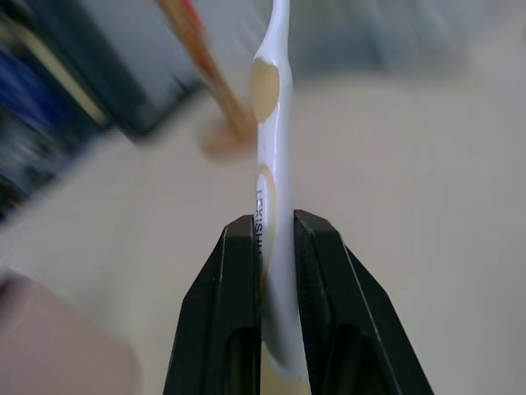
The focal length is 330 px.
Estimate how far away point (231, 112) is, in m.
0.394
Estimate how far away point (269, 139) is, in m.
0.098
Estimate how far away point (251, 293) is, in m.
0.062
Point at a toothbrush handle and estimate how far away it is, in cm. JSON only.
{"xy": [274, 164], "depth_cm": 9.2}
